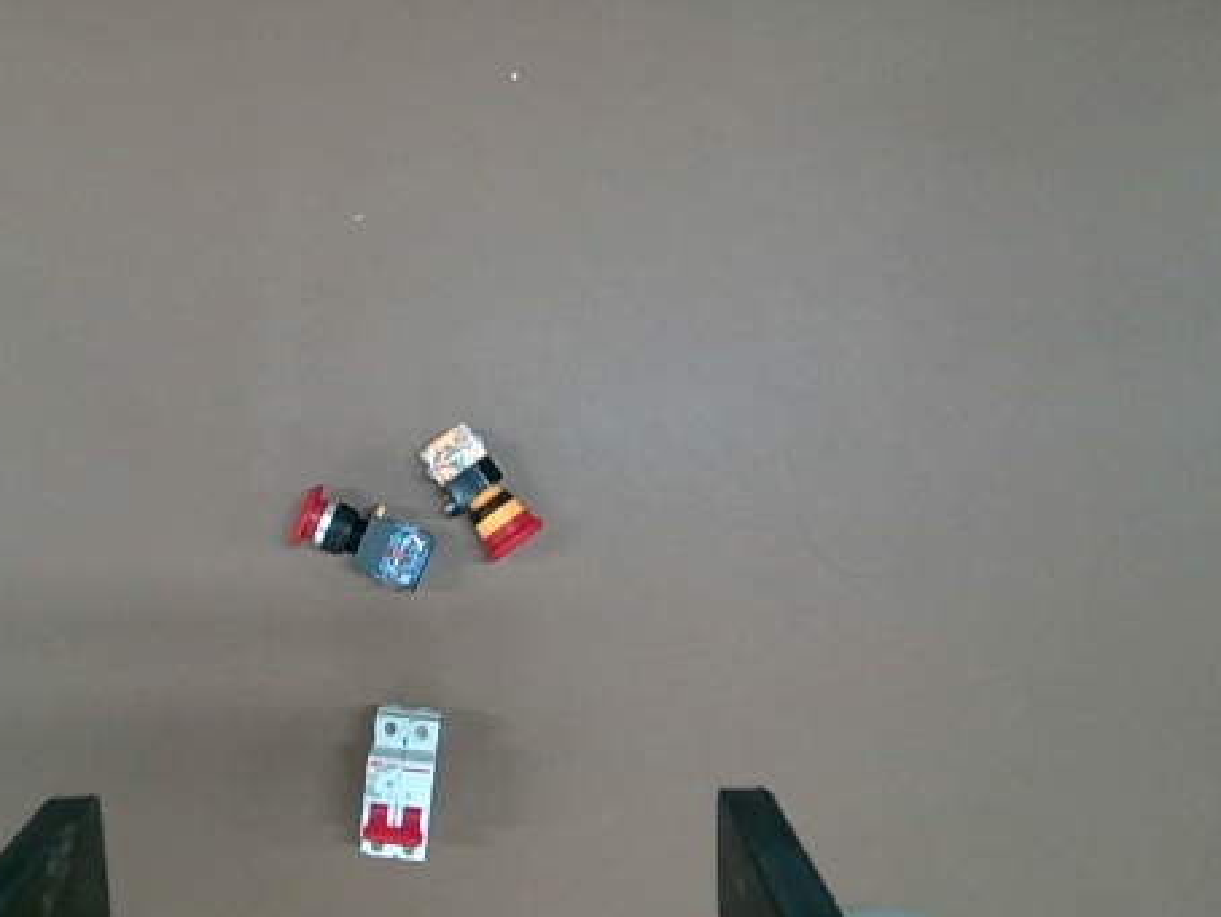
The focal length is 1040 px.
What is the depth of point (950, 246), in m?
0.626
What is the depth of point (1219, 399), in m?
0.621
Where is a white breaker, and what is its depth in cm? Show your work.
Position in the image: (404, 730)
Edge pixels: (391, 855), (408, 708)
Size in the image = √((408 − 391)² + (855 − 708)²) = 148 px
Actual size ≈ 7.6 cm
Depth = focal length × actual size ÷ size in the image = 1040 × 7.6 ÷ 148 = 53.4 cm
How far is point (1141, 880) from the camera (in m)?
0.607
